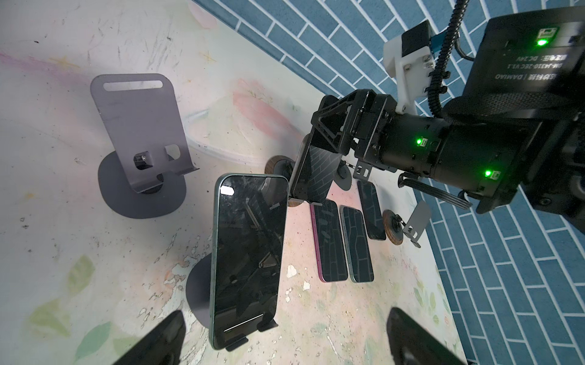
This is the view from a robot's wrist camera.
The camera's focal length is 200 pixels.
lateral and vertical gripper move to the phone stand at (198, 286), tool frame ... Left: 9.8 centimeters, down: 10.3 centimeters
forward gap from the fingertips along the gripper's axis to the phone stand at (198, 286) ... 11.0 centimeters
